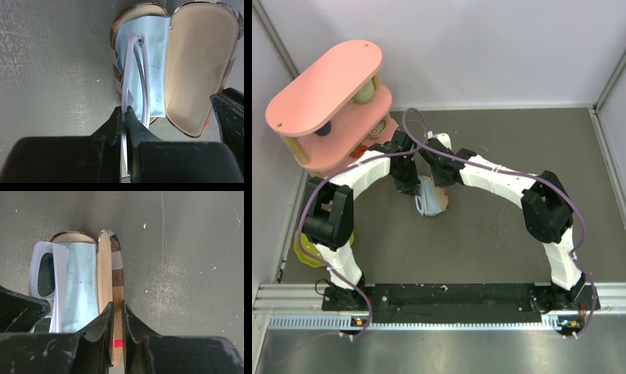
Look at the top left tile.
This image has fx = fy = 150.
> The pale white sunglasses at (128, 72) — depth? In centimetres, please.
Estimated at 11.2 cm.
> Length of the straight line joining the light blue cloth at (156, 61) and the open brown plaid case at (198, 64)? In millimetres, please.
About 41 mm.
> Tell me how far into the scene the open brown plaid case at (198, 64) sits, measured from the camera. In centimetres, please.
The open brown plaid case at (198, 64) sits about 13.6 cm away.
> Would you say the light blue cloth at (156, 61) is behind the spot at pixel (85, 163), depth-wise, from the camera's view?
yes
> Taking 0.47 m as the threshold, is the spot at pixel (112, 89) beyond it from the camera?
no
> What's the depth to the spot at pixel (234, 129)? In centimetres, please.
About 11.8 cm.
